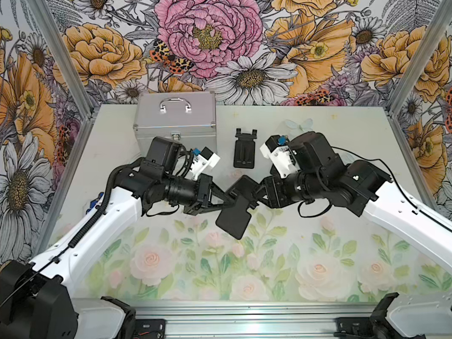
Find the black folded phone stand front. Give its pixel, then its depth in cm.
(244, 148), 102.9 cm
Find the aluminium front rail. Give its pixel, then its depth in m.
(212, 335), 0.771 m
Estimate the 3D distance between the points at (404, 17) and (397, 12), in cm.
3.4
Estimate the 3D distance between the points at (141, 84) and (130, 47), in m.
0.161
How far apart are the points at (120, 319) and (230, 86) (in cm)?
82.3
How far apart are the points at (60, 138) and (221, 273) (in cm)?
70.2
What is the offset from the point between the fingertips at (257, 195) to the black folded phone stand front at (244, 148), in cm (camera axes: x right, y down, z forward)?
-1.6, -9.9, 28.6
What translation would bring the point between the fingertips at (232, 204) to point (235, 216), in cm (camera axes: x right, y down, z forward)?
0.7, 2.8, 0.1
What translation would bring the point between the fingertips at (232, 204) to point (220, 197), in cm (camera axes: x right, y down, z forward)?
-2.9, -1.8, -0.7
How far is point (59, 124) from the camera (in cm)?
108.7
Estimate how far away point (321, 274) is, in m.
0.857
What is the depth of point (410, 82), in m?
1.165
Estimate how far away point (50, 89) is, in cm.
103.6
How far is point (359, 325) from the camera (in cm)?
76.5
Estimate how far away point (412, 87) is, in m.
1.167
